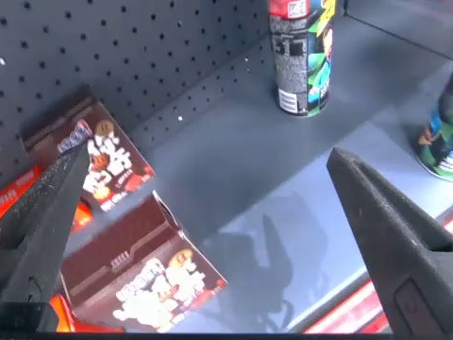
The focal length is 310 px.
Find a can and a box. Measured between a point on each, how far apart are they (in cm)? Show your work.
Can: pixel (300, 17), depth ≈ 29.1 cm
Box: pixel (141, 278), depth ≈ 22.0 cm
Offset across the image ≈ 26.1 cm
Depth offset = 29.1 - 22.0 = 7.1 cm
Distance = √(offset across the image² + depth offset²) = √(26.1² + 7.1²) = 27.0 cm
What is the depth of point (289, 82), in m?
0.36
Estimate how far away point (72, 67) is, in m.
0.33
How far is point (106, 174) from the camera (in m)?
0.39
